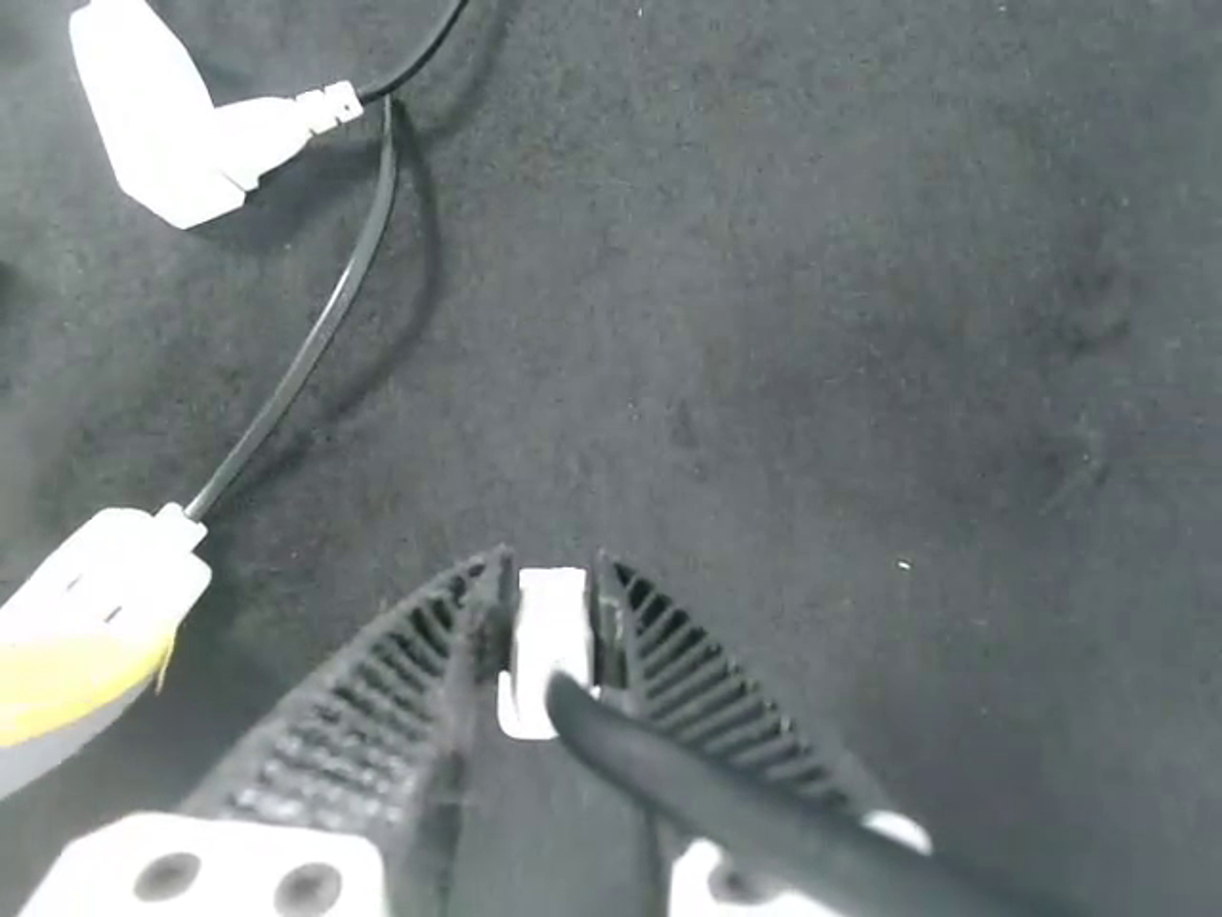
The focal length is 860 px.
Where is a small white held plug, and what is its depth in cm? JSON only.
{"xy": [545, 640], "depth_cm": 11.8}
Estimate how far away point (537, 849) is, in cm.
21.4
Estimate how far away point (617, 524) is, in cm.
21.9
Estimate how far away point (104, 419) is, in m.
0.224
